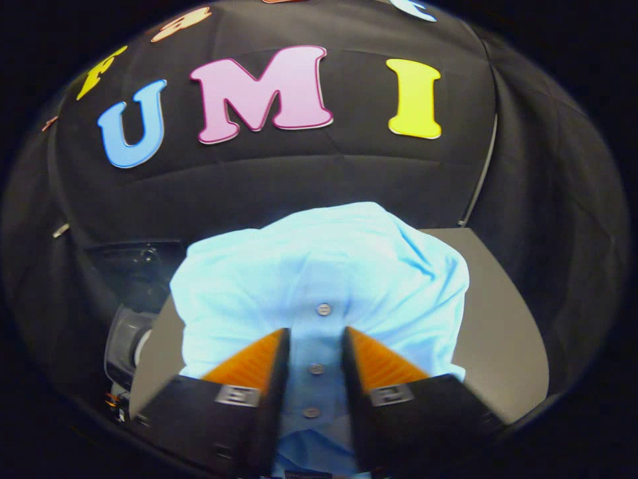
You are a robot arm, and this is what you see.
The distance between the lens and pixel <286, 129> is 483 mm.
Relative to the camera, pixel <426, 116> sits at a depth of 454 mm.
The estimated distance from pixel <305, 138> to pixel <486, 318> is 554 mm.
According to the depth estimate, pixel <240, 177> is 556 mm from the camera.
